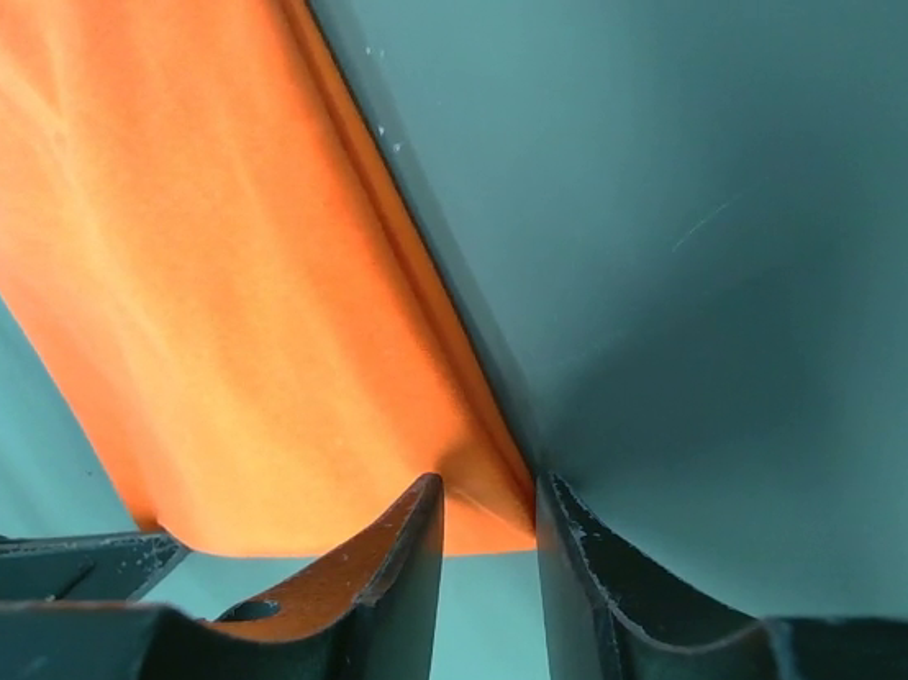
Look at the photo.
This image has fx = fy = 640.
Query: Is the orange shirt at (197, 295) positioned to the left or right of the gripper in this frame?
Result: That's left.
Query: what's the forward distance to the orange shirt at (197, 295) from the fingertips along the approach axis
Give it in cm.
Result: The orange shirt at (197, 295): 4.5 cm.
